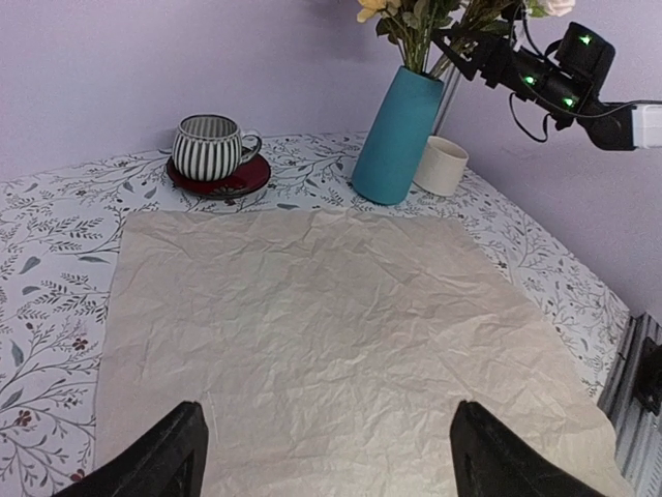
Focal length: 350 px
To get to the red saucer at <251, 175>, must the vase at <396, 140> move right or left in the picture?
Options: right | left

left

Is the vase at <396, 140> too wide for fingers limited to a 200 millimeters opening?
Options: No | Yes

No

